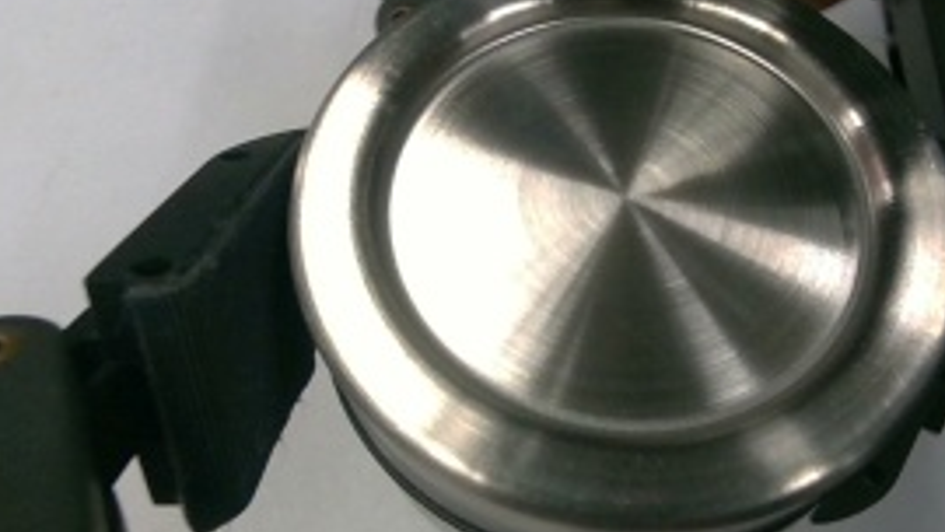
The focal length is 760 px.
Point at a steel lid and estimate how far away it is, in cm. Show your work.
Location: (628, 232)
Edges: (343, 394), (909, 111)
Apparent size = √((909 - 343)² + (394 - 111)²) = 633 px
Actual size ≈ 6.9 cm
Distance = focal length · actual size / apparent size = 760 · 6.9 / 633 = 8.3 cm
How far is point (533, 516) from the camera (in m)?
0.069
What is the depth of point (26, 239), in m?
0.239
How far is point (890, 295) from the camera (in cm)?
7.9
